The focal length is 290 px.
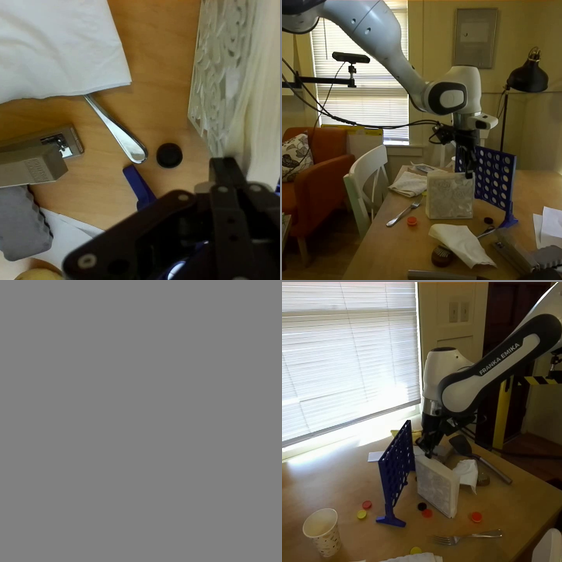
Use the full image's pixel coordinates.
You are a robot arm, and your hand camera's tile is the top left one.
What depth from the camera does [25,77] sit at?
287 millimetres

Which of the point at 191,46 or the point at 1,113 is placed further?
the point at 1,113

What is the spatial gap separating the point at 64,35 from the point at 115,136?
0.381 feet

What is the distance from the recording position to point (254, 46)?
5.28 inches

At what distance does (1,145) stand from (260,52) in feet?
0.947

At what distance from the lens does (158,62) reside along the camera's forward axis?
29.2cm

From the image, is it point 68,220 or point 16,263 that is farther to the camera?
point 16,263

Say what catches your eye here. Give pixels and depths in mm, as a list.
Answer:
- stapler [7,163]: 287 mm

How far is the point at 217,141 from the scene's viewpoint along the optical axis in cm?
19.9

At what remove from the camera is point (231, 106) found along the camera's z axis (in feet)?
0.548

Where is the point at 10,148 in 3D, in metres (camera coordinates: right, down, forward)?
(-0.134, 0.010, 0.316)

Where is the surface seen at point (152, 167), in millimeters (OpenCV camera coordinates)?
(16, 34, 349)

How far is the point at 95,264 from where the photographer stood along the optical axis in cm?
8.6

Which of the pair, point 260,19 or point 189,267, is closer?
point 189,267

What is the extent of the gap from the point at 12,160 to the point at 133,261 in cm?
23.4

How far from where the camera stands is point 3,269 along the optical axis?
1.399 feet

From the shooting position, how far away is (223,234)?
87 millimetres

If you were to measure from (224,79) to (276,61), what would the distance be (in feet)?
0.161
